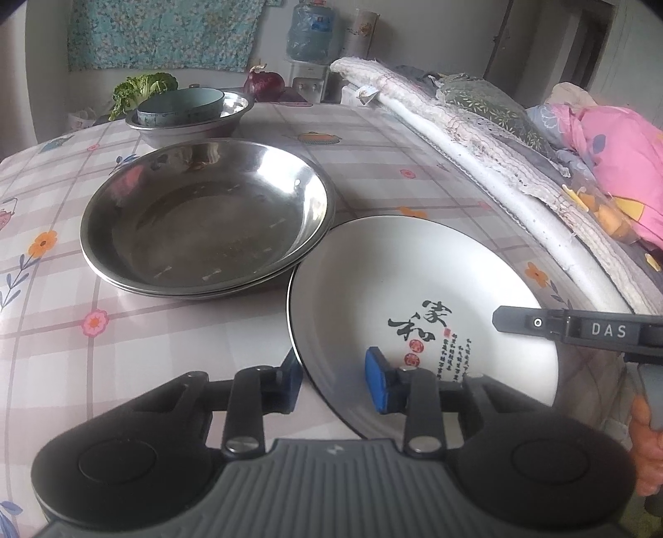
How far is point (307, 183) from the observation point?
250 mm

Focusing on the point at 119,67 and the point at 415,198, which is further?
the point at 119,67

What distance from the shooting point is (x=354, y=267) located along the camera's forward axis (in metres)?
0.20

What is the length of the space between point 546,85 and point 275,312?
3.75 metres

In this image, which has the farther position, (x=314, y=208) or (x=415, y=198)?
(x=415, y=198)

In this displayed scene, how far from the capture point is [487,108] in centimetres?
48.7

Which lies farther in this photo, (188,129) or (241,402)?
(188,129)

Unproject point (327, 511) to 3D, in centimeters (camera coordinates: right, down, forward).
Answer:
(-0.1, 3.9, 4.2)

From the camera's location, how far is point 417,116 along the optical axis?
52.6cm

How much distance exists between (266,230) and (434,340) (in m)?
0.15

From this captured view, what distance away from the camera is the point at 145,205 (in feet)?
0.71

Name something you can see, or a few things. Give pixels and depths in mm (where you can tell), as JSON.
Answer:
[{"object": "steel basin", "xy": [238, 113], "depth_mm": 306}, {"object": "red onion", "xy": [265, 84], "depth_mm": 555}, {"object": "white plate", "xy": [414, 282], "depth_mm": 210}, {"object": "teal bowl", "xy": [182, 108]}, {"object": "checked tablecloth", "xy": [103, 364], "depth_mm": 140}, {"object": "water dispenser", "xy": [311, 37]}]

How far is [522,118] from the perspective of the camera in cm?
49.7

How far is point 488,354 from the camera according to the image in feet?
0.60

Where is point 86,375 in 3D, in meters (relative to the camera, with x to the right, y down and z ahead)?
(-0.145, 0.055, 0.132)

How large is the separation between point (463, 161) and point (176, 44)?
188.2cm

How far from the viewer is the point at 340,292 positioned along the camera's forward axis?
7.29 inches

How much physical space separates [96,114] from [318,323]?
6.615 ft
